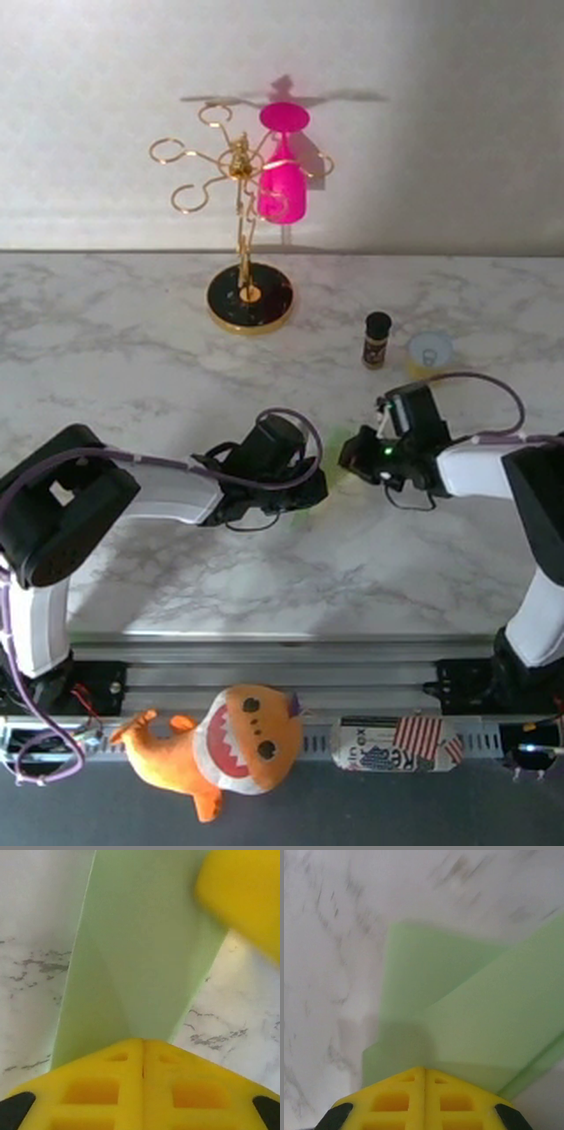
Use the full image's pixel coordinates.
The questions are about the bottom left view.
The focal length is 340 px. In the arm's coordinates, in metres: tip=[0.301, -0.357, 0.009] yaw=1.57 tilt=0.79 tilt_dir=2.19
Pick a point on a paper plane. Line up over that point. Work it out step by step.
Paper plane: at (141, 919)
Where the gripper would land: (140, 1057)
Gap right in the image ≈ -0.001 m
Gap up in the image ≈ 0.039 m
Image right, in the arm's axes = (cos(yaw), sin(yaw)) = (cos(1.57), sin(1.57)) = (0.001, 1.000)
Image up, in the arm's axes = (-sin(yaw), cos(yaw)) = (-1.000, 0.001)
Move = gap right × image right + gap up × image up = -0.001 × (0.001, 1.000) + 0.039 × (-1.000, 0.001) = (-0.039, -0.001) m
Target = tip + move = (0.301, -0.357) + (-0.039, -0.001) = (0.262, -0.358) m
Distance to move = √((-0.039)² + (-0.001)²) = 0.039 m
Already lined up (within 0.02 m)? 0.039 ≥ 0.02, so no
